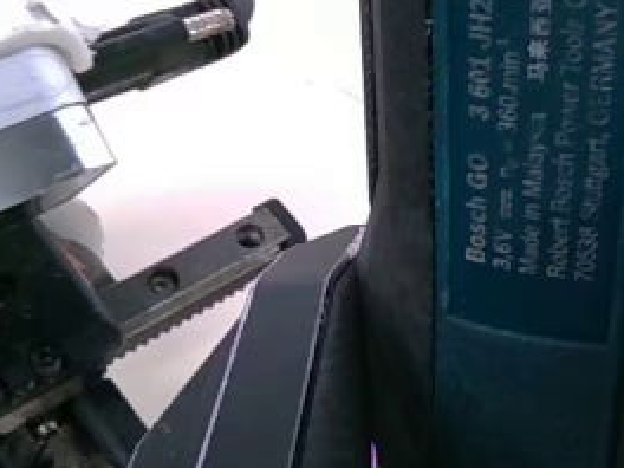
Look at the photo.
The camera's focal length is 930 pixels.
Pixel (x=582, y=258) appears at a camera distance of 6.4cm.
The real-world distance between pixel (x=407, y=327) and pixel (x=582, y=258) is approximately 1.7cm.
Relative to the camera, pixel (x=466, y=105) sits at a depth of 6.3cm.
The camera's distance to pixel (x=551, y=405) comes out to 6.9cm.
Looking through the camera, pixel (x=464, y=254) is about 6.8cm away.
The distance from pixel (x=464, y=254) to pixel (x=615, y=289) is 1.1cm.
Of pixel (x=407, y=327) and pixel (x=3, y=157), the one with the larger depth is pixel (x=3, y=157).
From the lens, pixel (x=615, y=289) is about 6.4cm away.
